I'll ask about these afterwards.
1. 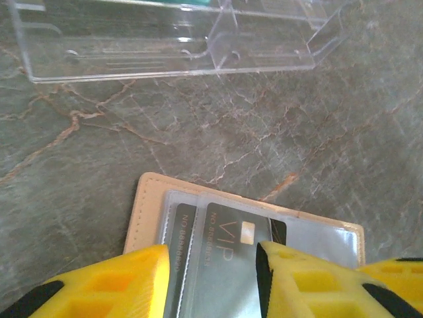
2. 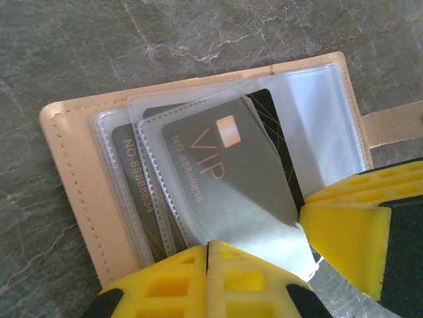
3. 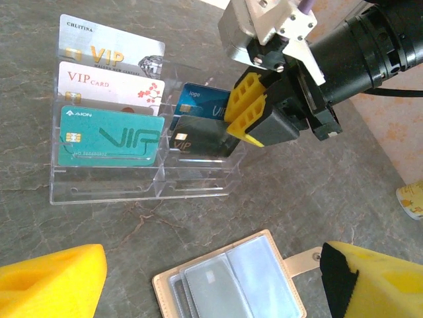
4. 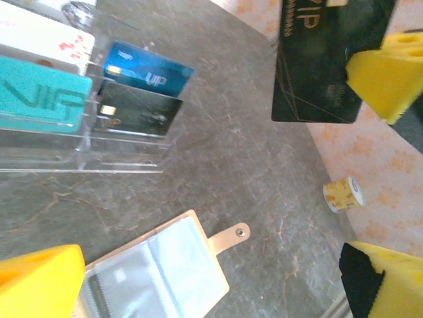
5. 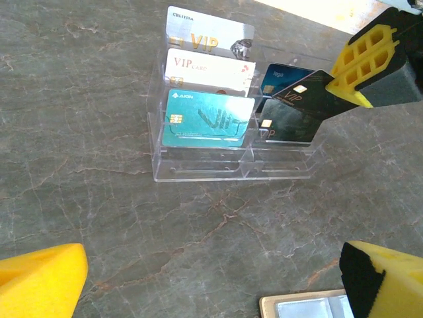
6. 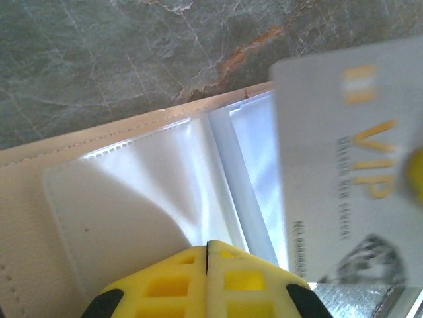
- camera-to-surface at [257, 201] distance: 10.6 cm
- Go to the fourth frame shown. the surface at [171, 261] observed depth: 26.6 cm
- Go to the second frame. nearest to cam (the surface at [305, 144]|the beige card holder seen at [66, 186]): the beige card holder seen at [66, 186]
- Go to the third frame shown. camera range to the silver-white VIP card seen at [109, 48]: 21.9 cm
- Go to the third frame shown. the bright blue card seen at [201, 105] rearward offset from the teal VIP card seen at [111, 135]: 4.1 cm
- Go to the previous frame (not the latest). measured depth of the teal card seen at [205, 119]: 24.7 cm
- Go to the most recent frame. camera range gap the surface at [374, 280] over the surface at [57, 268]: 2.3 cm
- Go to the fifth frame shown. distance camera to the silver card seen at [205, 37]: 23.5 cm
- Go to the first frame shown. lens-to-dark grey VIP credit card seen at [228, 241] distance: 13.2 cm
